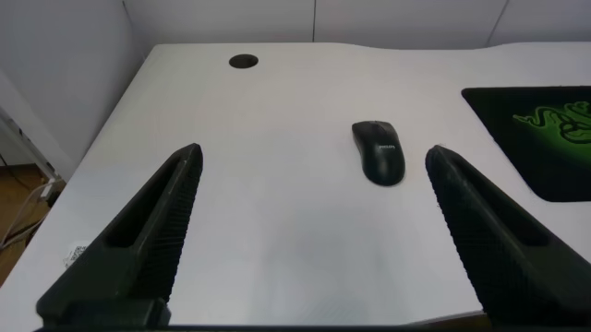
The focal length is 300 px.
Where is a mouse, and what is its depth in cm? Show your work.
Pixel: (374, 133)
Edge pixels: (361, 157), (401, 146)
Size in the image = sqrt((401 - 361)^2 + (157 - 146)^2) = 41 px
Real size: about 5.2 cm
Distance = focal length * real size / size in the image = 300 * 5.2 / 41 = 38.0 cm
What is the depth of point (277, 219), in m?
0.346
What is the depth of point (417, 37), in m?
0.674
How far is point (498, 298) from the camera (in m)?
0.081
